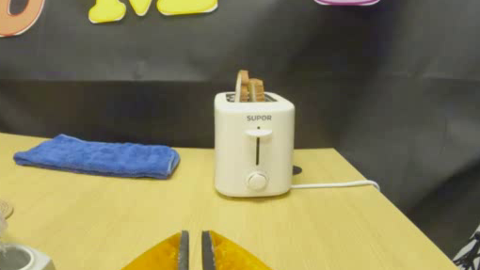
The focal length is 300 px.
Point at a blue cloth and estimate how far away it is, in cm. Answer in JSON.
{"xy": [69, 153], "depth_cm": 58.7}
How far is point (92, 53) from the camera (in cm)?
71.4
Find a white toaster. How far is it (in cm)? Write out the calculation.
Position in the image: (253, 125)
Endpoints: (215, 143), (293, 143)
Span in the image = 293 - 215 = 78 px
True span ≈ 11.7 cm
Distance = focal length × true span / span in the image = 300 × 11.7 / 78 = 45.0 cm
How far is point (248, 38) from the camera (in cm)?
61.4
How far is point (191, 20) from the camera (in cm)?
64.7
